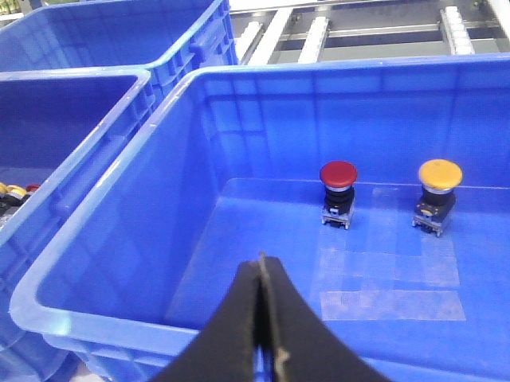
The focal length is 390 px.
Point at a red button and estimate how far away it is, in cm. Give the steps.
Pixel: (339, 174)
Opposite edges: (320, 174), (356, 174)
Span in pixels = 356 - 320 = 36 px
Actual span ~ 3.6 cm
Depth = focal length * actual span / span in pixels = 390 * 3.6 / 36 = 39.0 cm
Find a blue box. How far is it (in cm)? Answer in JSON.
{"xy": [225, 161], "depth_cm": 52.1}
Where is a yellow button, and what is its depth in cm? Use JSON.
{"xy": [440, 174], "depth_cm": 37.8}
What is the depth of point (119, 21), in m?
0.778
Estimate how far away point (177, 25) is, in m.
0.753
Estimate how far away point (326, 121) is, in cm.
44.7
